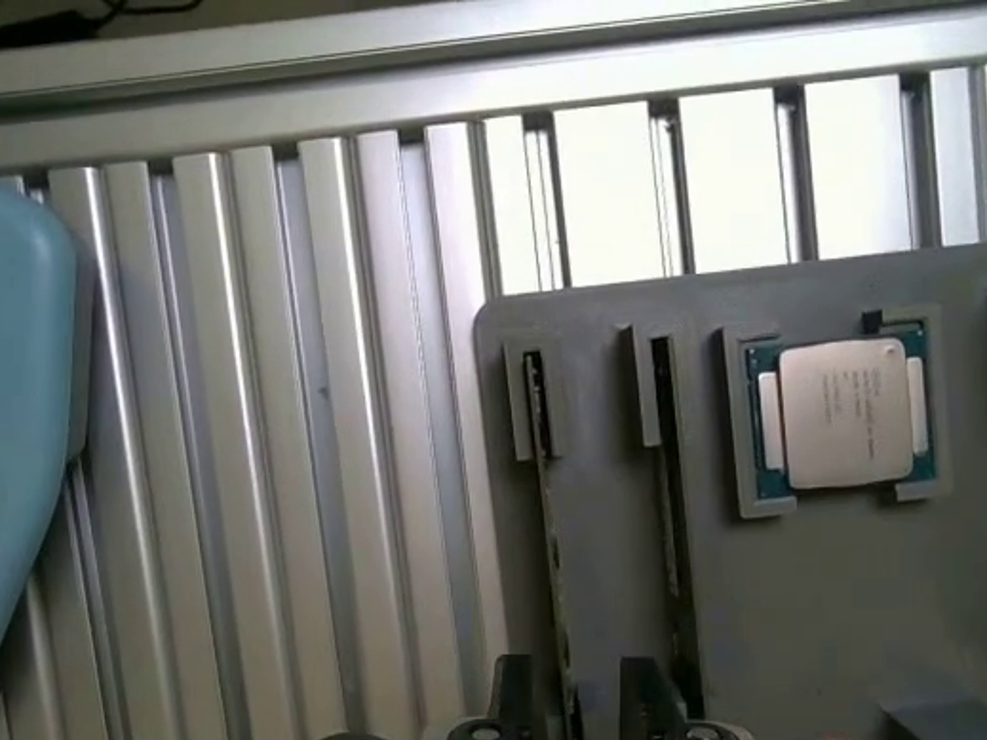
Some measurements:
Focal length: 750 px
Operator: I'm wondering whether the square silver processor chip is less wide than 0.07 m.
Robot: Yes.
